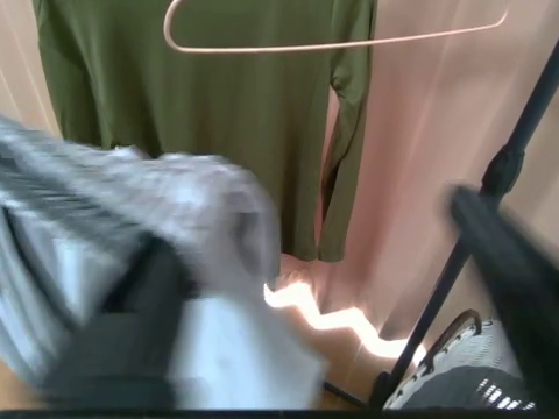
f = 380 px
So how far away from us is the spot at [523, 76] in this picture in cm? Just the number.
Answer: 57.8
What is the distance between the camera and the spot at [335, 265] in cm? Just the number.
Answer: 100.8
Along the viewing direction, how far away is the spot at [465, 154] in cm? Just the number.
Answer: 69.0
